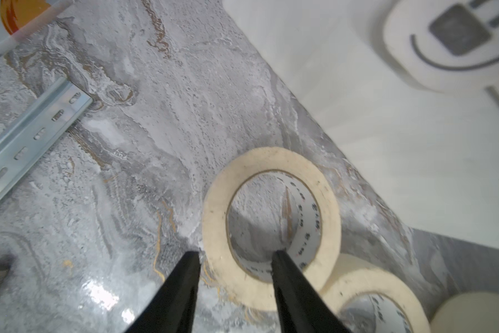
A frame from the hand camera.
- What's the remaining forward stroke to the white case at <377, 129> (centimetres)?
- The white case at <377, 129> is 7.7 cm ahead.
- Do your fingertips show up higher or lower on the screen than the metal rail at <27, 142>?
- The fingertips are lower in the photo.
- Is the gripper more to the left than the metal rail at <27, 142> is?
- No
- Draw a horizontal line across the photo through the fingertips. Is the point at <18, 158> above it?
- Yes.
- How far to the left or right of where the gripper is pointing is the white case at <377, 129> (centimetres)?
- 11.1 cm right to line up with the white case at <377, 129>.
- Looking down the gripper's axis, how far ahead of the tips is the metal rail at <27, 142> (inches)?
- About 3.2 in along the axis.
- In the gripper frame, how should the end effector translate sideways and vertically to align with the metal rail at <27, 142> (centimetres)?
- In the gripper frame, pointing the fingers straight at the metal rail at <27, 142> calls for a shift of 17.2 cm left and 2.8 cm up.
